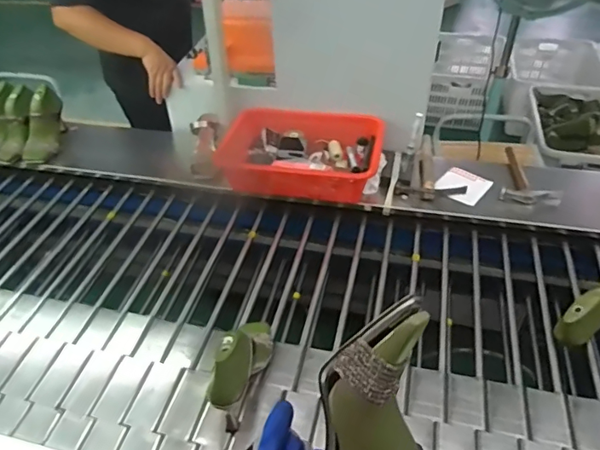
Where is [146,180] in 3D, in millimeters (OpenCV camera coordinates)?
(-437, -127, 1352)

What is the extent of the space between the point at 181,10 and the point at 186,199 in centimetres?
82.6

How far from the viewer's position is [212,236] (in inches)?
48.90

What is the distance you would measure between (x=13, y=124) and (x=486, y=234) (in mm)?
1408

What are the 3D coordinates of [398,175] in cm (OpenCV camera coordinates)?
(25.0, -12.5, 125.3)

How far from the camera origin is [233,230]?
1265 millimetres

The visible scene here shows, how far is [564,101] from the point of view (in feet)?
8.444

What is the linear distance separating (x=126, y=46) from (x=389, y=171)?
1.047 meters

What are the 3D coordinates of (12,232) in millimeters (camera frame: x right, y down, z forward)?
(-825, 21, 1346)

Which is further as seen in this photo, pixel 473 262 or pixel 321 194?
pixel 321 194

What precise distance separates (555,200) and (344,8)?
0.718 metres

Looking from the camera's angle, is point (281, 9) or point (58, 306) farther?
point (281, 9)

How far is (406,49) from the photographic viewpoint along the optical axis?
4.073ft

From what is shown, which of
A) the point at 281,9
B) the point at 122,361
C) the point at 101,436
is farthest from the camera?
the point at 281,9

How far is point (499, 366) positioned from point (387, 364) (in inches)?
38.92

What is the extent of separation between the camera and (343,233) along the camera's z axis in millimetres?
1212

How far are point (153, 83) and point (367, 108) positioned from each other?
64.9 cm

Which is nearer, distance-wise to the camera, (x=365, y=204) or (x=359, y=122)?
(x=365, y=204)

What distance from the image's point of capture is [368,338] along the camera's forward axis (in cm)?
35.2

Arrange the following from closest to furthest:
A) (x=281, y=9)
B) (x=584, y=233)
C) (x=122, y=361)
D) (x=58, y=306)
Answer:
(x=122, y=361), (x=58, y=306), (x=584, y=233), (x=281, y=9)

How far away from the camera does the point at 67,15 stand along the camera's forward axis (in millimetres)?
1470

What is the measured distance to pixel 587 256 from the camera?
44.91 inches

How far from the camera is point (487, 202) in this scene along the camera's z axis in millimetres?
1196
